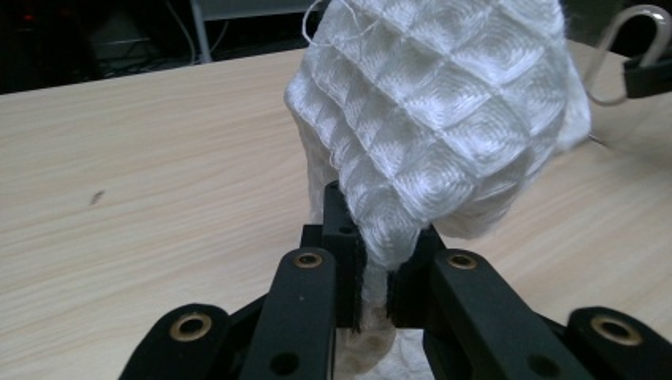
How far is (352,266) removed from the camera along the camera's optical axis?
0.265ft

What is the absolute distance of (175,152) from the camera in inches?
11.60

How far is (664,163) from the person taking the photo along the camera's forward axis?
1.008 feet

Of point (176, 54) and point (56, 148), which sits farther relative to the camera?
point (176, 54)

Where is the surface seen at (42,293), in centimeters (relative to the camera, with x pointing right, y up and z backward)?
(-16.5, -5.8, -19.1)

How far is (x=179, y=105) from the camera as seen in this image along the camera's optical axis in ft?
1.168

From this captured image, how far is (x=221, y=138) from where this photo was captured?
0.312 metres

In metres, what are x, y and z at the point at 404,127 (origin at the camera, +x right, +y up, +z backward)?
(0.016, 0.014, -0.078)

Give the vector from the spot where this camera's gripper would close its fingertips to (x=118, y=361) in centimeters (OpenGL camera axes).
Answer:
(-11.6, -7.6, -5.3)

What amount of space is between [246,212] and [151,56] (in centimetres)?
216.5

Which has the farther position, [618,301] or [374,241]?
[618,301]

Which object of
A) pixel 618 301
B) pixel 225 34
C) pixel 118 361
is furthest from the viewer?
pixel 225 34

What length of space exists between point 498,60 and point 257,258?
0.591 feet

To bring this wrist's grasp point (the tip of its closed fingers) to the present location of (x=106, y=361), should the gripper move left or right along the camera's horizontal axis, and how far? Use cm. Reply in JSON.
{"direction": "left", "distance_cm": 12.1}

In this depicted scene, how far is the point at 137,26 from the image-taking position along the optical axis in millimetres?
1892

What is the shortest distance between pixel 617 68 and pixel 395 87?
56.2 cm

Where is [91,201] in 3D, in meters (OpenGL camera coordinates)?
(-0.177, -0.009, -0.247)

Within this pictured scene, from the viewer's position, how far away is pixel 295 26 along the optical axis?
242.6 centimetres

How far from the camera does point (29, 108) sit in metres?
0.341

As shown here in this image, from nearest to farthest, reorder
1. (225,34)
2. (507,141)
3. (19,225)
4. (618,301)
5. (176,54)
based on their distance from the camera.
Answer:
(507,141)
(618,301)
(19,225)
(176,54)
(225,34)

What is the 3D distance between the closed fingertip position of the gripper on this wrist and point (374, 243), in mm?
35

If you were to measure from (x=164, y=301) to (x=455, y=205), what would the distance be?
17.9 centimetres

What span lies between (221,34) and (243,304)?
6.710 feet

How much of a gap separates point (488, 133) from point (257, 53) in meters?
2.304

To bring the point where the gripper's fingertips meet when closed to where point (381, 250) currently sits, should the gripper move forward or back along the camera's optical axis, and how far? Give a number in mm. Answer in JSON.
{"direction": "back", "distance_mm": 35}

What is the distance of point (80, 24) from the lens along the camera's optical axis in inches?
49.99

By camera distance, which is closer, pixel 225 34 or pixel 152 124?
pixel 152 124
